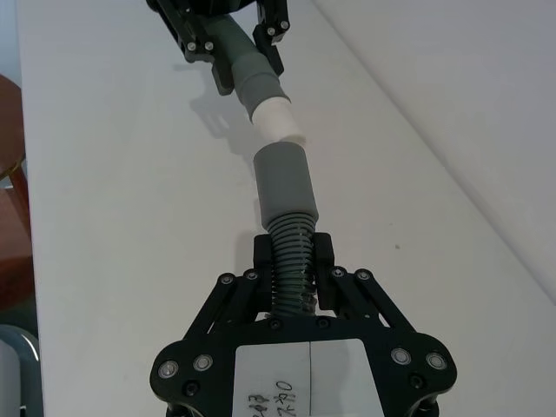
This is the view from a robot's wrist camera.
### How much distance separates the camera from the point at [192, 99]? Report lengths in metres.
The range from the camera to the point at [192, 99] is 0.390 m.

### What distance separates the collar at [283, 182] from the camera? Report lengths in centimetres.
From where the picture was taken, the collar at [283, 182] is about 16.6 cm away.

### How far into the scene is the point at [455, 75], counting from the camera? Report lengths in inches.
From the viewpoint of this photo, the point at [455, 75] is 16.3 in away.

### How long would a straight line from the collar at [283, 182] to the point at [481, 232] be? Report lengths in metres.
The collar at [283, 182] and the point at [481, 232] are 0.301 m apart.

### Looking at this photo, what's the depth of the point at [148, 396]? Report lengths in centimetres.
The camera is separated from the point at [148, 396] by 22.6 cm.

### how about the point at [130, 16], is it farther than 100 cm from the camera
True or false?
false

